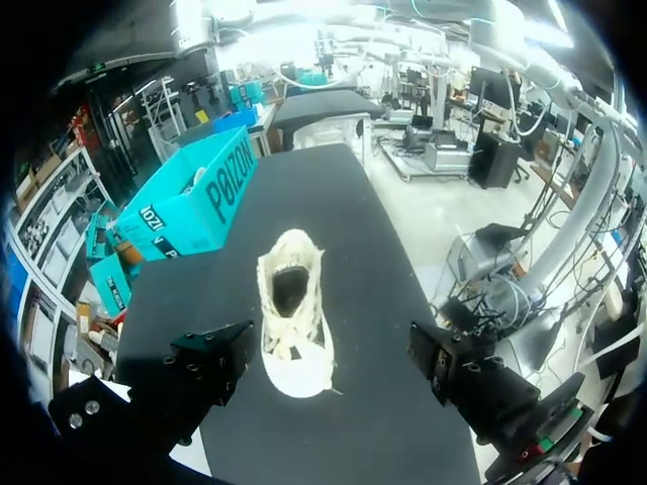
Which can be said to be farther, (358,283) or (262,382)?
(358,283)

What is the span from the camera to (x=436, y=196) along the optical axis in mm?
1644

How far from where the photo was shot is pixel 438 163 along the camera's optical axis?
161.6 centimetres

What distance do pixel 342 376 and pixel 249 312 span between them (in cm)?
19.1

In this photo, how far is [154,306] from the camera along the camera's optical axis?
360 mm

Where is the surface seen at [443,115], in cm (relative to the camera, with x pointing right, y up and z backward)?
(105.2, 121.3, -149.2)

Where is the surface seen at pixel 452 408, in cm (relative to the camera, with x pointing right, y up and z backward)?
(17.5, -22.9, -19.9)

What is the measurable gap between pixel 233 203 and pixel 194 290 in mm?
249

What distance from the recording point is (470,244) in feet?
2.922

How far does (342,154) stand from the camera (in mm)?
738

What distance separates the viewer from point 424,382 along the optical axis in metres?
0.238

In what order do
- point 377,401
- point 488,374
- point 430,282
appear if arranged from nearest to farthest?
point 488,374
point 377,401
point 430,282

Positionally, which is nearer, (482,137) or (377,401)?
(377,401)

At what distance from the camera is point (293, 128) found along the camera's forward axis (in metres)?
1.110

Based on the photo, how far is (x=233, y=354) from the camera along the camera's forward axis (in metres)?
0.075

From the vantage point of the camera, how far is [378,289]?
353mm

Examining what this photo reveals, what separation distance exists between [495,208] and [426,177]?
75.1 cm

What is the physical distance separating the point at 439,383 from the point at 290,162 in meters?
0.782

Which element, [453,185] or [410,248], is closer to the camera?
[410,248]

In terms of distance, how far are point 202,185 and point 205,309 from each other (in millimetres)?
246

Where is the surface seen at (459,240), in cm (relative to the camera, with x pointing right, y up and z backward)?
(66.8, 3.2, -95.4)

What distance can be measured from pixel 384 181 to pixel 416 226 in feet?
2.090

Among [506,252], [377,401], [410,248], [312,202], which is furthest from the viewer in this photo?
[410,248]
